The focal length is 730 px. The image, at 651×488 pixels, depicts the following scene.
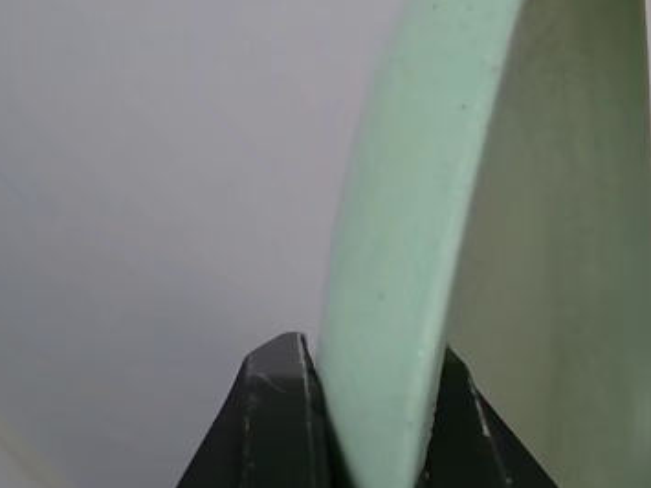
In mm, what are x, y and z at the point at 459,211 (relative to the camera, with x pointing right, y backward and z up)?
(11, -62, 3)

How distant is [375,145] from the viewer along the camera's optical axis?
0.07 meters

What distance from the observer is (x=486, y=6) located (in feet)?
0.23

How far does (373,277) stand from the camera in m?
0.07

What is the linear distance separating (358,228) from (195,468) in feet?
0.09

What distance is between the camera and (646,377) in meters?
0.20

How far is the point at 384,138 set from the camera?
7.4 cm

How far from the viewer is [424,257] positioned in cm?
6.3

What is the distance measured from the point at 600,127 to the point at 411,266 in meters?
0.13

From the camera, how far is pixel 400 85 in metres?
0.07

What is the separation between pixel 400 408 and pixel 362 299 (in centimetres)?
1.1

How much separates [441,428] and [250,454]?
18 millimetres

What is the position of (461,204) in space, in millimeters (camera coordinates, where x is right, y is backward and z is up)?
(11, -63, 3)

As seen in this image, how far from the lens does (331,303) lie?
2.87 inches

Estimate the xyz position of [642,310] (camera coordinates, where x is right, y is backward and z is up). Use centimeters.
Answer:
(8.3, -19.5, -1.8)

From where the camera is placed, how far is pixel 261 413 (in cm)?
6.8

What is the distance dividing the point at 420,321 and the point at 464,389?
0.047 feet
